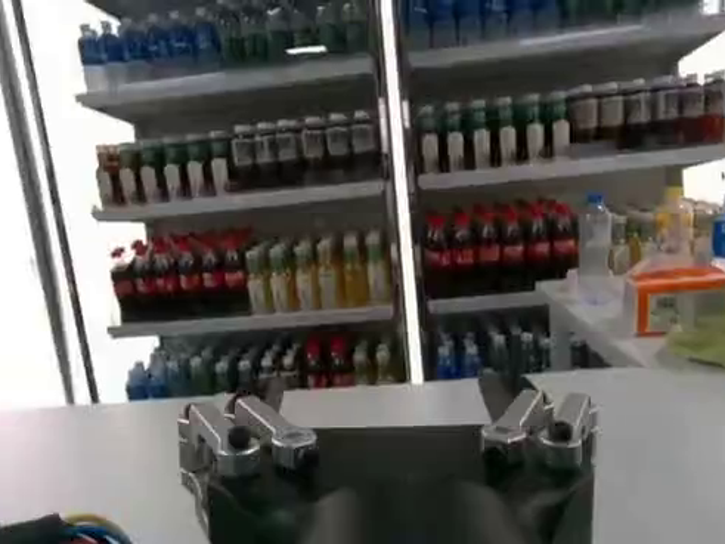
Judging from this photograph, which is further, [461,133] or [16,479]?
[461,133]

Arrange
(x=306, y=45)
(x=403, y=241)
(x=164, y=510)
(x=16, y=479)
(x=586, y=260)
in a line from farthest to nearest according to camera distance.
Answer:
(x=306, y=45), (x=403, y=241), (x=586, y=260), (x=16, y=479), (x=164, y=510)

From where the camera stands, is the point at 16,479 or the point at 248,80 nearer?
the point at 16,479

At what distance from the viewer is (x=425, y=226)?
141.8 centimetres

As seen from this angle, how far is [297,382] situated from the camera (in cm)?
148.8

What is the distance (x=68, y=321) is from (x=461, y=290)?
71.65 inches

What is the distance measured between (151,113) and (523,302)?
1.34 metres

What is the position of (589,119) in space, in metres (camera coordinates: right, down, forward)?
(0.633, -0.424, 1.348)

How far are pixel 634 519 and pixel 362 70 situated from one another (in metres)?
1.31

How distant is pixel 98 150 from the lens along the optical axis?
150.4cm

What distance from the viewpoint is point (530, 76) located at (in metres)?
1.56

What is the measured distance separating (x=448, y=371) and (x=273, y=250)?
2.069ft

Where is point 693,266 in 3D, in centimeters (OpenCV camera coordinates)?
(56.6, -0.9, 81.8)

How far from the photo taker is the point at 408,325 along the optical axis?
1328 mm

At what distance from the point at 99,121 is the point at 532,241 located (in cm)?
183.2

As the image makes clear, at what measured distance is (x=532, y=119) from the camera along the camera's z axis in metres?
1.37

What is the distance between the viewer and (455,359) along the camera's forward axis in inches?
57.13

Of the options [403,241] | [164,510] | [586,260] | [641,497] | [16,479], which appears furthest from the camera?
[403,241]

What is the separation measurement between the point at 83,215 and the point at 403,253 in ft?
5.25

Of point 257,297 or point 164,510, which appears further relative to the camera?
point 257,297

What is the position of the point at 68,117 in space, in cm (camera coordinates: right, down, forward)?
(-124.9, -65.5, 210.0)

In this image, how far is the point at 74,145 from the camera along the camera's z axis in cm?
211.7

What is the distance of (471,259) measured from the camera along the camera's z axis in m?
1.40
